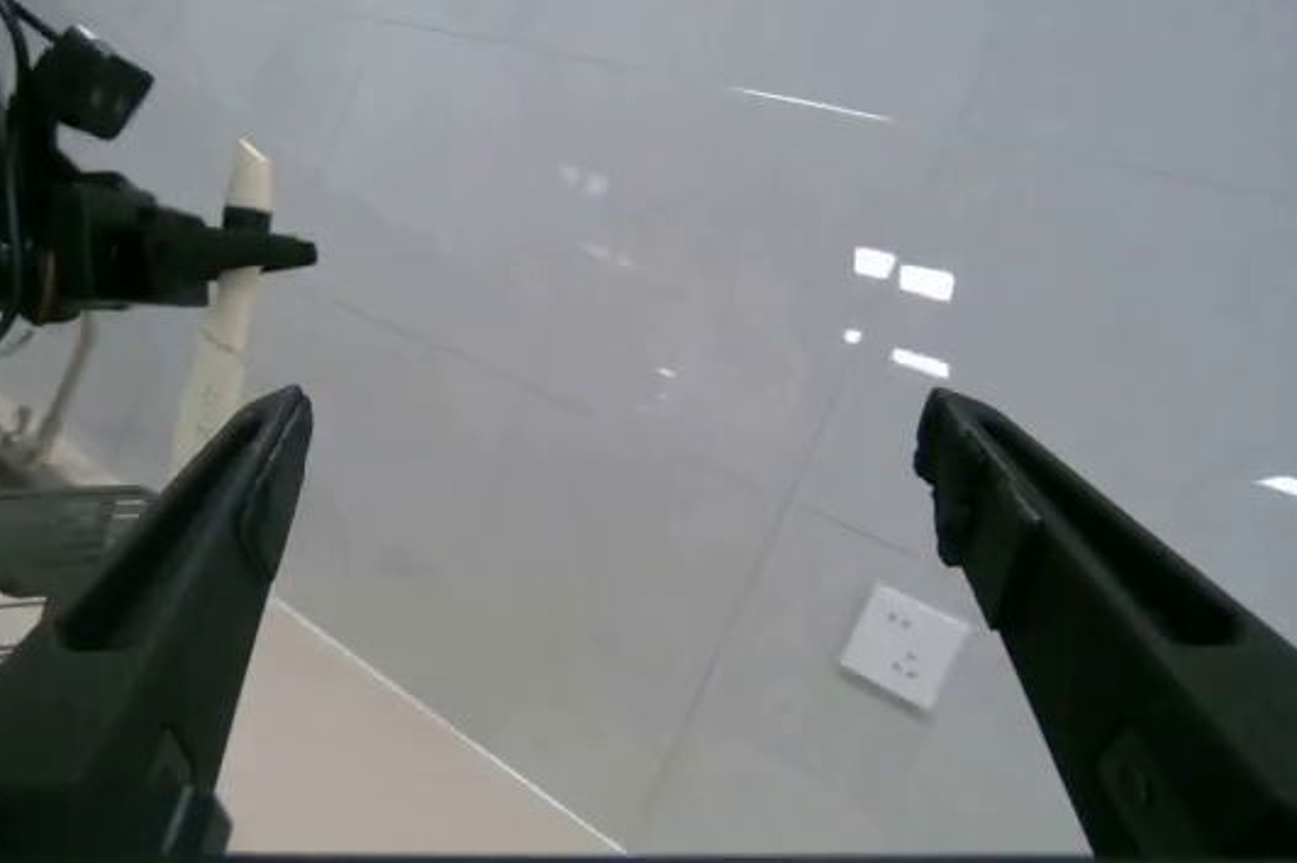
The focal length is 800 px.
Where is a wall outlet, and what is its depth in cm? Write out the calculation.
Location: (905, 639)
Edge pixels: (882, 689), (924, 606)
Apparent size = √((924 − 882)² + (689 − 606)²) = 93 px
Actual size ≈ 8.7 cm
Depth = focal length × actual size ÷ apparent size = 800 × 8.7 ÷ 93 = 74.8 cm
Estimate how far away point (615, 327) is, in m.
0.898
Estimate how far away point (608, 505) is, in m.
0.885
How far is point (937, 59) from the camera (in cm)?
76.7
